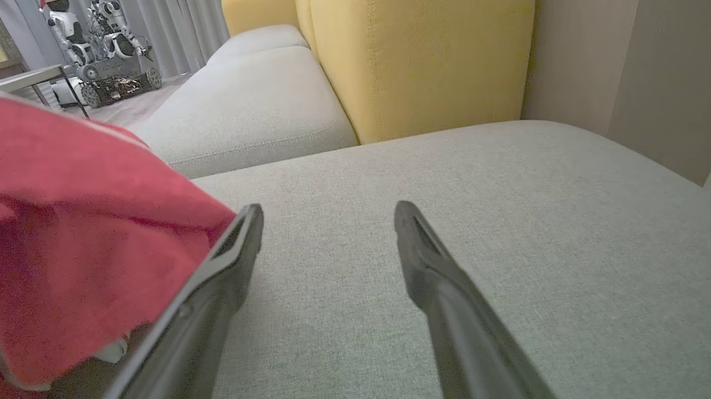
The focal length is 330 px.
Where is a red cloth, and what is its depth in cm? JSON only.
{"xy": [74, 228], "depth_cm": 16.7}
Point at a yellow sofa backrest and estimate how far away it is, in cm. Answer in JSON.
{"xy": [416, 2], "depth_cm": 50.5}
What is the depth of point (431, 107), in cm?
59.4
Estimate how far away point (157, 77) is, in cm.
324.1
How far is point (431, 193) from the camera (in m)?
0.340
